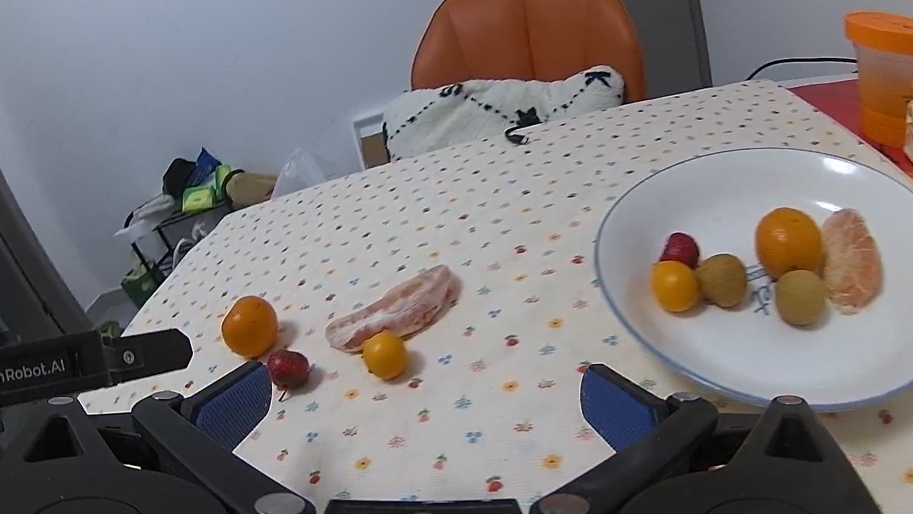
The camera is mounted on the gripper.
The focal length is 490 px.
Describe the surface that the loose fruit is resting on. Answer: A table with a patterned cloth
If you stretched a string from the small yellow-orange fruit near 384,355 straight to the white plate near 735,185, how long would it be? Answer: about 23.5 centimeters
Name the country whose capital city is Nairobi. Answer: Nairobi is the capital of Kenya.
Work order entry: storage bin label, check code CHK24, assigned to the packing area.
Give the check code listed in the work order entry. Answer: The check code listed is CHK24.
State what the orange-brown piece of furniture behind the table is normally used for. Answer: It is a chair, normally used for sitting on.
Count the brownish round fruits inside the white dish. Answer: Two brownish fruits
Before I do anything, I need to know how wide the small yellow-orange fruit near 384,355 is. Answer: about 2.4 centimeters
